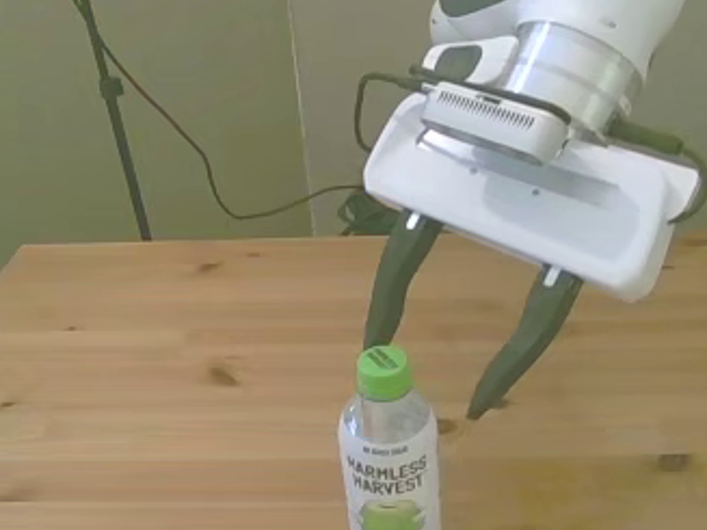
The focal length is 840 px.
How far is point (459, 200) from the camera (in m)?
0.519
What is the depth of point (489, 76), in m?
0.507
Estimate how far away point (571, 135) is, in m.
0.499
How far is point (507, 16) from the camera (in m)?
0.541
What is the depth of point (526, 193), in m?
0.498
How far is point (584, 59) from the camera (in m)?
0.481
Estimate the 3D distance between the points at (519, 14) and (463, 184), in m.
0.114
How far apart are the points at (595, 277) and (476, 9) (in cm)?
20.3
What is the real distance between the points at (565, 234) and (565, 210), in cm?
1.5
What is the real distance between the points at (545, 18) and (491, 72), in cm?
4.3
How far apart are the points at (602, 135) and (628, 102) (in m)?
0.028
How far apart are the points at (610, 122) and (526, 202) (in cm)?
6.8
